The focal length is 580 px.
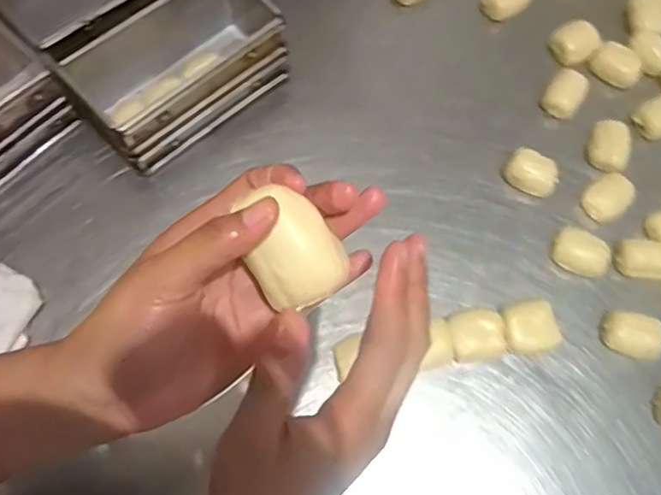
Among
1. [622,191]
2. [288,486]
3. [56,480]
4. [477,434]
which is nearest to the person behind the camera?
[288,486]

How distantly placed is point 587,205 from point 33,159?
60.0 centimetres

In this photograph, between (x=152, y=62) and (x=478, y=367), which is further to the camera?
(x=152, y=62)

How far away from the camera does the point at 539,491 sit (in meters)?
0.549

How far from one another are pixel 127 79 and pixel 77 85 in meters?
0.058

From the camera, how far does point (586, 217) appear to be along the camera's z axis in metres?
0.645

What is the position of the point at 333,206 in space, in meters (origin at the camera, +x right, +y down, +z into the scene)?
(0.002, -0.018, 0.256)

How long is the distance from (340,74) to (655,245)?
414 millimetres

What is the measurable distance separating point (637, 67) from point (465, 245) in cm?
31.3

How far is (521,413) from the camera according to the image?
57.0 centimetres

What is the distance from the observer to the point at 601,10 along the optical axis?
761 mm

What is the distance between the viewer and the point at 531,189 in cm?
63.8

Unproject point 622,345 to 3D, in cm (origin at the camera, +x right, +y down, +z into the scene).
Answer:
(29.4, 9.9, 56.6)

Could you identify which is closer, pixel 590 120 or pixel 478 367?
pixel 478 367

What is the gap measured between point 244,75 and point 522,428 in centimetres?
46.4

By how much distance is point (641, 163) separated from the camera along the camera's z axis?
66.8cm

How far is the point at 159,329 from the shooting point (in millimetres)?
238

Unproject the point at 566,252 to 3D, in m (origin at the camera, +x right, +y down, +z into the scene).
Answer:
(0.253, 0.006, 0.608)

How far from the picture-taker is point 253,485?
244mm

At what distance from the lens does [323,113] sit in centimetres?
70.0

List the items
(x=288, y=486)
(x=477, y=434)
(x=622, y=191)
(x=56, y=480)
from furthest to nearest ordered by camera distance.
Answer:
(x=622, y=191)
(x=477, y=434)
(x=56, y=480)
(x=288, y=486)

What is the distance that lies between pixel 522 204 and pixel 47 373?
0.534 meters

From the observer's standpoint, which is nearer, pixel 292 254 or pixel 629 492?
pixel 292 254
